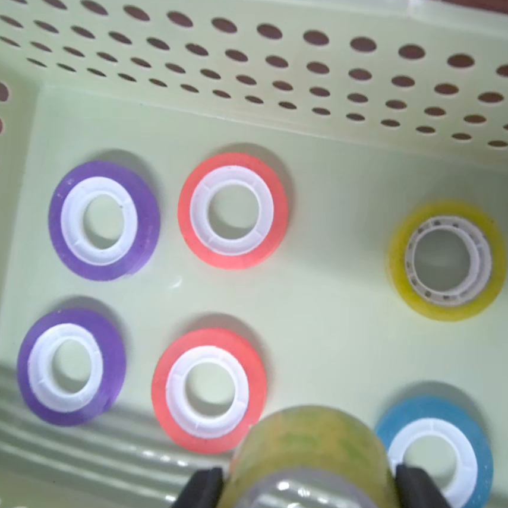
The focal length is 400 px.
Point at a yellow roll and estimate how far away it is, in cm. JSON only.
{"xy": [466, 221], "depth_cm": 18.3}
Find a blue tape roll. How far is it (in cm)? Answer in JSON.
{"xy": [426, 406], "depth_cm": 19.0}
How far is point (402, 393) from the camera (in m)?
0.194
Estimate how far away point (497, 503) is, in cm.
18.8
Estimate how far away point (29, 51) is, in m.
0.174
